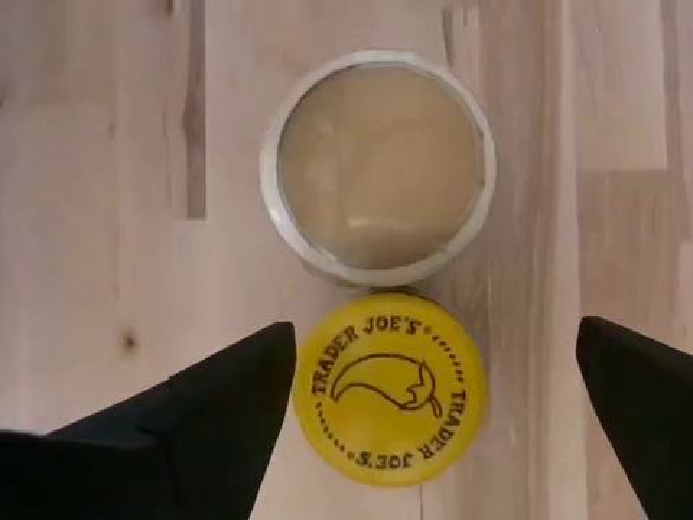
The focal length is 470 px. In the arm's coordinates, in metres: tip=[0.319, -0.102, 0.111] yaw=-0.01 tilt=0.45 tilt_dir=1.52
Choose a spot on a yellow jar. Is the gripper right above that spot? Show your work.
Yellow jar: pixel (389, 386)
Going straight down, the gripper lands at: (437, 344)
Error right in the image ~ -0.012 m
Error up in the image ~ -0.010 m
Image right, in the arm's axes = (cos(yaw), sin(yaw)) = (cos(-0.01), sin(-0.01)) = (1.000, -0.010)
Image up, in the arm's axes = (-sin(yaw), cos(yaw)) = (0.010, 1.000)
Move = error right * image right + error up * image up = -0.012 * (1.000, -0.010) + (-0.010) * (0.010, 1.000) = (-0.012, -0.010) m
Target = tip + move = (0.319, -0.102) + (-0.012, -0.010) = (0.307, -0.112) m
Length of the move = sqrt((-0.012)**2 + (-0.010)**2) = 0.016 m
Lined up (within 0.02 m)? 0.016 < 0.02, so yes
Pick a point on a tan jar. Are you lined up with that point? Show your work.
Tan jar: pixel (380, 162)
Going straight down, the gripper lands at: (437, 344)
Error right in the image ~ -0.014 m
Error up in the image ~ 0.044 m
Image right, in the arm's axes = (cos(yaw), sin(yaw)) = (cos(-0.01), sin(-0.01)) = (1.000, -0.010)
Image up, in the arm's axes = (-sin(yaw), cos(yaw)) = (0.010, 1.000)
Move = error right * image right + error up * image up = -0.014 * (1.000, -0.010) + 0.044 * (0.010, 1.000) = (-0.014, 0.044) m
Target = tip + move = (0.319, -0.102) + (-0.014, 0.044) = (0.305, -0.058) m
Length of the move = sqrt((-0.014)**2 + 0.044**2) = 0.046 m
Lined up (within 0.02 m)? 0.046 >= 0.02, so no
